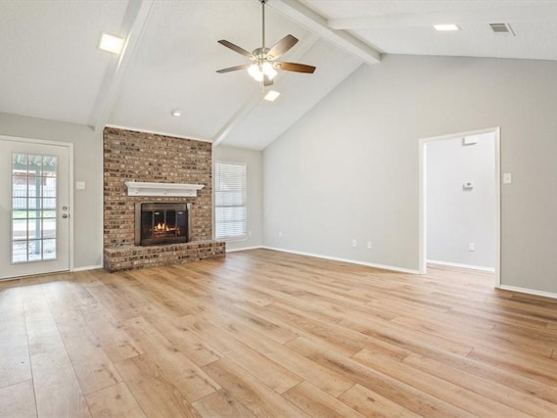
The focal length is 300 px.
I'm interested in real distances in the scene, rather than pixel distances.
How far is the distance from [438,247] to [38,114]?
7149mm

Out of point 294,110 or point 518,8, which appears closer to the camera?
point 518,8

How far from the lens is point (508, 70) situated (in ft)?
13.2

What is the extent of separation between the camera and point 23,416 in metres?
1.57

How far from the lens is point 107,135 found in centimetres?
527

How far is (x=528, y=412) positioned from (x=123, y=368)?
2423 mm

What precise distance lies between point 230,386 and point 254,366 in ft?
0.86

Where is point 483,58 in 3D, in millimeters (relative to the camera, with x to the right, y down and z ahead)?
(2748, -2031, 4223)

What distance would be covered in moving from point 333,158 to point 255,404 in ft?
16.4

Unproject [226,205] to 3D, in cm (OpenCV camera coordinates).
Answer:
(-123, -9, 710)

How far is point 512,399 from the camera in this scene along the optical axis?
1799 mm

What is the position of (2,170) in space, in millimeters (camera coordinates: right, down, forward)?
(-4024, -557, 4278)

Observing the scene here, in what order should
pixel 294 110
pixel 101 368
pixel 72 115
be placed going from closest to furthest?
pixel 101 368 < pixel 72 115 < pixel 294 110

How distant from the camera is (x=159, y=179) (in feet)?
19.4

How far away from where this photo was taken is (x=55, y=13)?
3.10 metres

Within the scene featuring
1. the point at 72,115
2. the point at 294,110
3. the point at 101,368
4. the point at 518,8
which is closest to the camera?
the point at 101,368

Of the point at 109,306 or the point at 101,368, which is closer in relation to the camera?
the point at 101,368

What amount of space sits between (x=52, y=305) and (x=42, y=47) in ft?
9.79

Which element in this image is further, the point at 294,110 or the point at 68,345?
the point at 294,110

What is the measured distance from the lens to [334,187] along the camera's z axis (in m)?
6.07

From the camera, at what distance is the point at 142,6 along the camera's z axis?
10.2ft

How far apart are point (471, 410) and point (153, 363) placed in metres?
1.97

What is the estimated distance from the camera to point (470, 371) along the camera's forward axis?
2094mm
